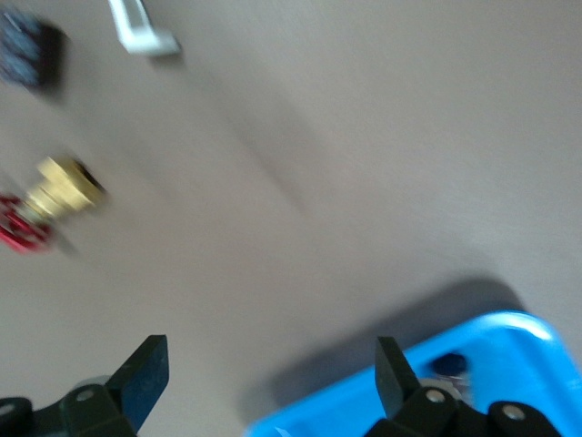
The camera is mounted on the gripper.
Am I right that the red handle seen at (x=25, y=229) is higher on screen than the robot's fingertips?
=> yes
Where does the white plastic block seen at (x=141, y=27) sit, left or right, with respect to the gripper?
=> left
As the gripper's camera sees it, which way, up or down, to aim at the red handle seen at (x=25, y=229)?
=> up
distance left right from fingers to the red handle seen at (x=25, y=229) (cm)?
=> 19.6 to the left
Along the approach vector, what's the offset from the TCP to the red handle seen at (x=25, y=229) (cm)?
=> 10.7
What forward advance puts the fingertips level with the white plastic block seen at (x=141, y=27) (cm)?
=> 8.0
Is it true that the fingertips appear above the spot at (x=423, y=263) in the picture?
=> no
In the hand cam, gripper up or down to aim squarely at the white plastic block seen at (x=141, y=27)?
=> up
